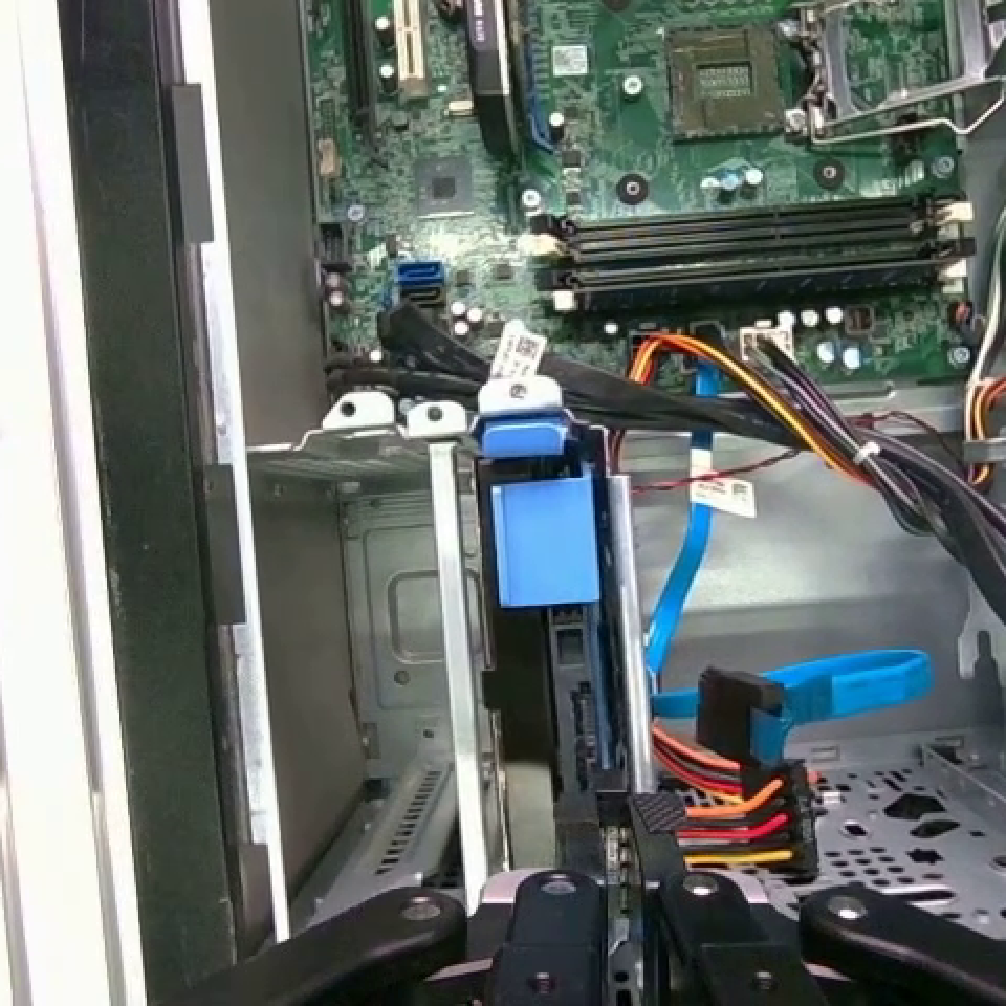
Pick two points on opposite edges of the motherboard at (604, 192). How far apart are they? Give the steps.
Real size ≈ 24.4 cm
Edge pixels: (317, 192), (958, 192)
Size in the image = 958 − 317 = 641 px
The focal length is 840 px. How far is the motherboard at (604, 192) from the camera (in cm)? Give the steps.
Depth = focal length × real size / size in the image = 840 × 24.4 / 641 = 32.0 cm
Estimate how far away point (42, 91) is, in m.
0.337
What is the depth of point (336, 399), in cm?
30.4
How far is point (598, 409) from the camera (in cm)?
25.4
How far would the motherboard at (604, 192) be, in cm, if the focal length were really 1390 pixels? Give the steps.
Depth = focal length × real size / size in the image = 1390 × 24.4 / 641 = 52.9 cm
